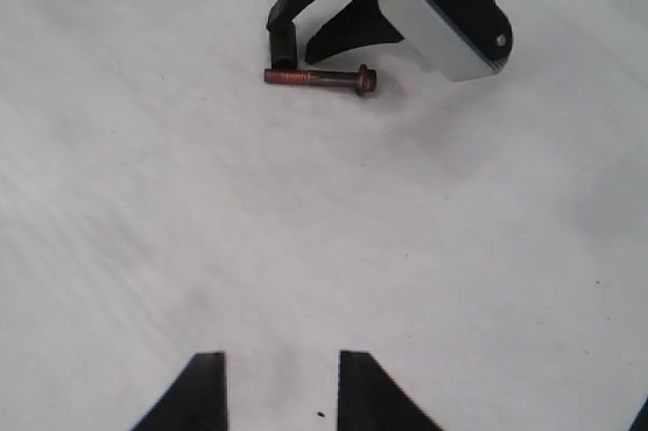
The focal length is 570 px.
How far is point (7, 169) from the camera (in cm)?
31.6
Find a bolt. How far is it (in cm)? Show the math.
Position in the image: (318, 77)
Opposite edges: (265, 80), (377, 80)
Apparent size = 377 - 265 = 112 px
True size: about 7.2 cm
Depth = focal length * true size / apparent size = 570 * 7.2 / 112 = 36.6 cm
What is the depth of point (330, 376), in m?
0.297
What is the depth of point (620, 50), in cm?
44.2
